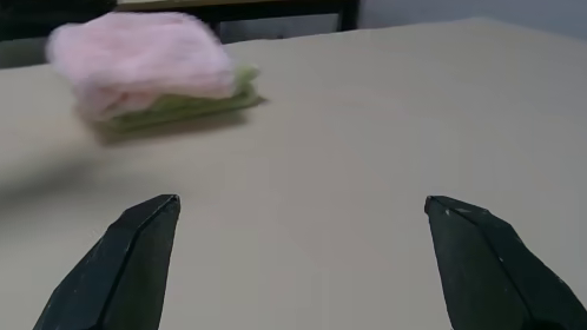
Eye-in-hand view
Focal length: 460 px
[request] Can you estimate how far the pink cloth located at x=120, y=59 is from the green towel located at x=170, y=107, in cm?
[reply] about 7.5 cm
